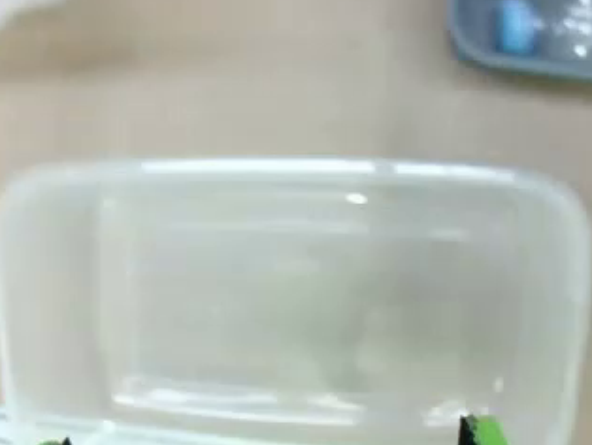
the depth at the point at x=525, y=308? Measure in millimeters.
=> 436 mm.
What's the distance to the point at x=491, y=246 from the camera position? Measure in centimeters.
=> 43.3 cm.
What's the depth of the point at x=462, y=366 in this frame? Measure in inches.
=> 17.5 in.
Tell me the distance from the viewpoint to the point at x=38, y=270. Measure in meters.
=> 0.409 m.
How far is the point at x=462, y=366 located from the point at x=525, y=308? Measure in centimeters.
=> 5.7 cm.
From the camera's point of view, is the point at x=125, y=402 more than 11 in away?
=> Yes.
